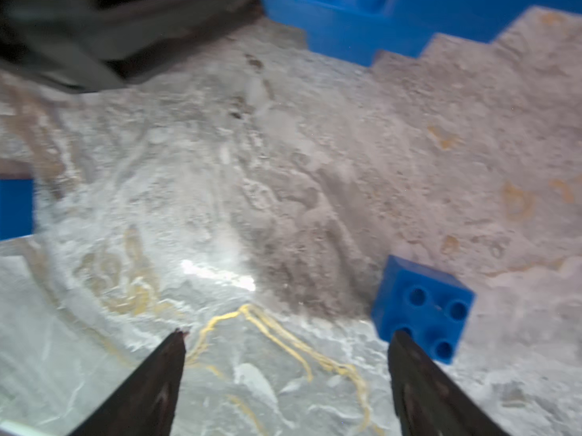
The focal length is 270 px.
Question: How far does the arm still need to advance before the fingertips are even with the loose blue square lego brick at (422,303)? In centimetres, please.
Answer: 1.8 cm

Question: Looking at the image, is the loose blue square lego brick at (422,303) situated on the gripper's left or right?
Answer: right

